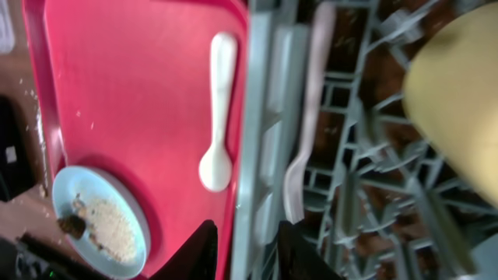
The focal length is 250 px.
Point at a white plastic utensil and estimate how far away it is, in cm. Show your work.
Position in the image: (215, 166)
Opposite edges: (214, 191), (221, 33)
Size in pixels = √((221 − 214)² + (191 − 33)²) = 158 px
Real size ≈ 15.6 cm
Distance = focal length × real size / size in pixels = 250 × 15.6 / 158 = 24.7 cm
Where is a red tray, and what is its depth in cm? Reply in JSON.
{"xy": [120, 50], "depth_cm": 26.9}
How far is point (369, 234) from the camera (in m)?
0.22
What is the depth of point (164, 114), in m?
0.27
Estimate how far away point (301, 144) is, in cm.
19.3
